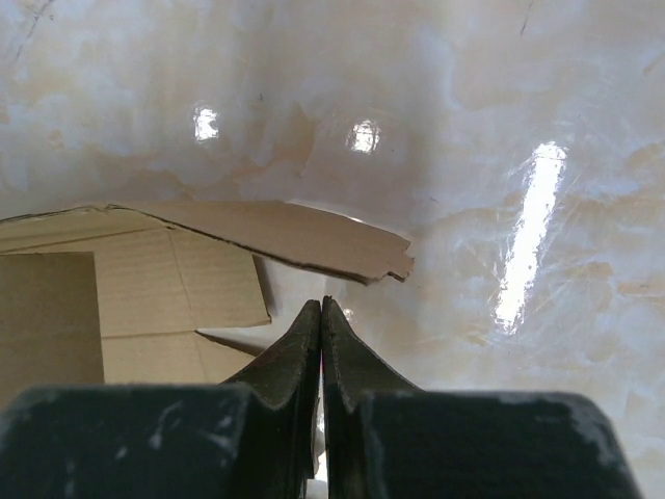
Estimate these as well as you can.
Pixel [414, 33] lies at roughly one hundred twenty-eight millimetres from the camera.
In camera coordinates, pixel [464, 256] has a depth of one hundred forty-five millimetres.
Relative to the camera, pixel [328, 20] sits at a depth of one hundred thirty-three millimetres.
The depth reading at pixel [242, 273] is one hundred sixty-nine millimetres.
